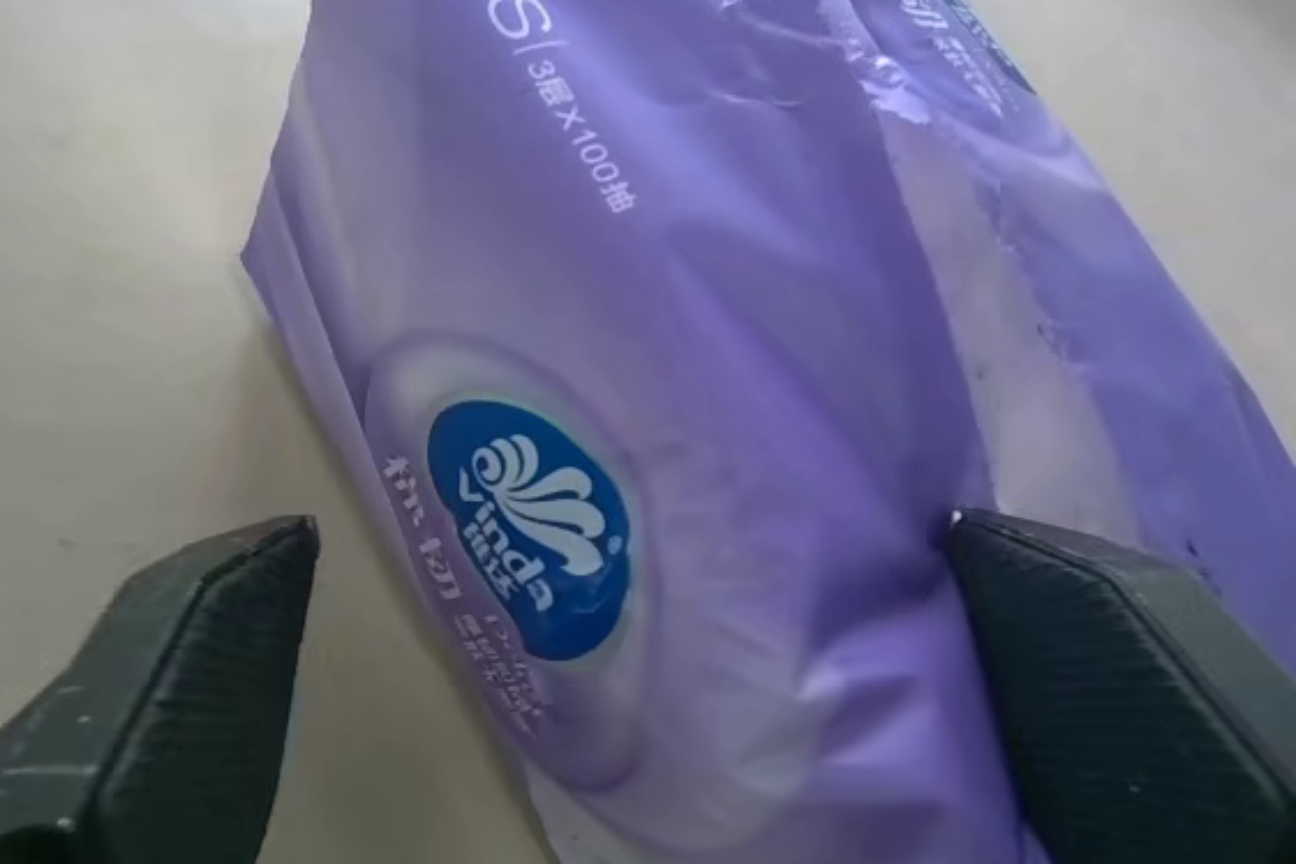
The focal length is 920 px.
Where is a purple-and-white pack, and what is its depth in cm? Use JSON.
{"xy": [682, 271], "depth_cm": 8.4}
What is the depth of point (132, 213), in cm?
13.8
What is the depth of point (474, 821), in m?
0.116
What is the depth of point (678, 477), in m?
0.083
